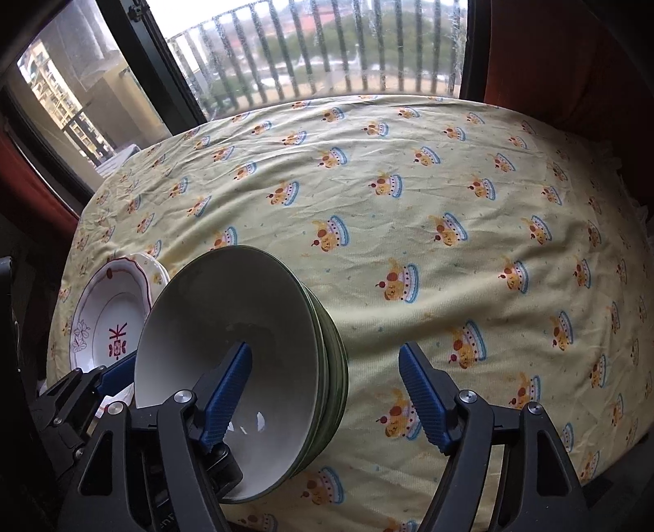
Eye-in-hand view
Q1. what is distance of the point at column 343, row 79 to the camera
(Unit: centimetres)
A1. Maybe 153.0 centimetres.

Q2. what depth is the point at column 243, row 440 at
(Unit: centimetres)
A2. I'd say 12.5 centimetres.

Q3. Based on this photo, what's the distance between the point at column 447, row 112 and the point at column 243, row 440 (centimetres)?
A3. Around 48.8 centimetres, point to point.

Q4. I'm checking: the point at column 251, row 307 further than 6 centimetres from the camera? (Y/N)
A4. Y

